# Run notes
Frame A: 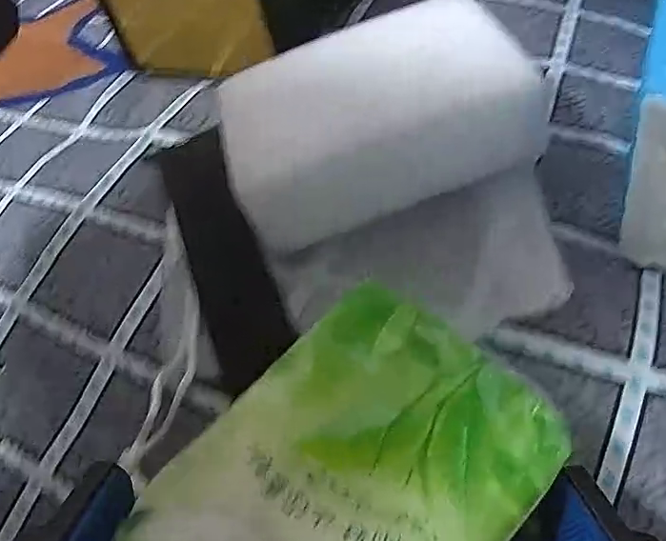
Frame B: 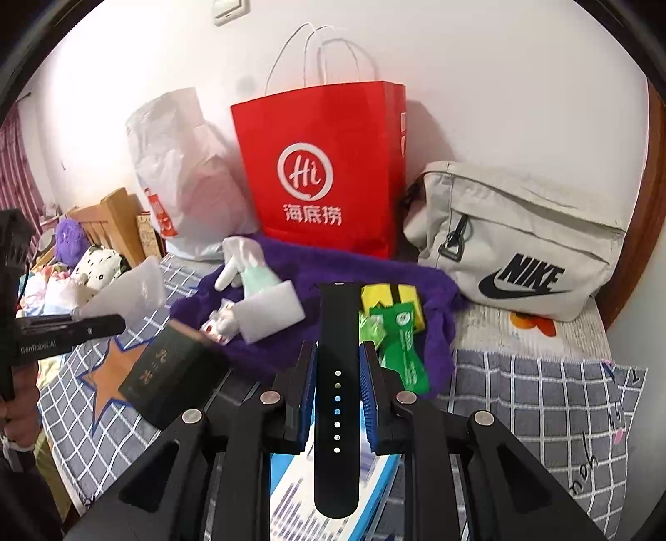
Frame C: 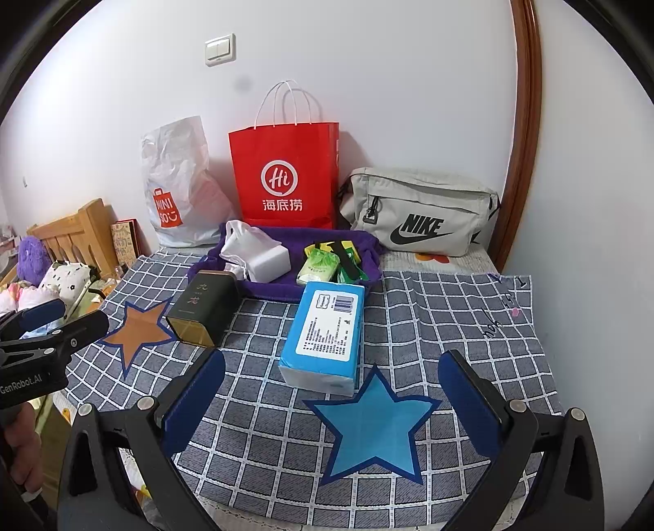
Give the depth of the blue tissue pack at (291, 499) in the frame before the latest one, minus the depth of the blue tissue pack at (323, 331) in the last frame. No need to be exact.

-181 mm

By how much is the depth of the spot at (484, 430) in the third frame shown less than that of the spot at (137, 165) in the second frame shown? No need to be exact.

246 mm

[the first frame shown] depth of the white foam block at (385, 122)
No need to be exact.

132 mm

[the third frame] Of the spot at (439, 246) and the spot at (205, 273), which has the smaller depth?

the spot at (205, 273)

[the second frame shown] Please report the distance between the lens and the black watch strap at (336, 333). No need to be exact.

126 mm

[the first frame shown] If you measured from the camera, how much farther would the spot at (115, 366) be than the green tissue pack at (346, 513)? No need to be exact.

56 mm

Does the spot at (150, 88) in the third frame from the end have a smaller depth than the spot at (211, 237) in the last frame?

yes

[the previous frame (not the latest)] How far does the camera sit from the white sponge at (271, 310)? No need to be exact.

297 mm

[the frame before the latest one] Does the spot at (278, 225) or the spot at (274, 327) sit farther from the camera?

the spot at (278, 225)

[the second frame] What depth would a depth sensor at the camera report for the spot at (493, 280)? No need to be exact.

286 mm

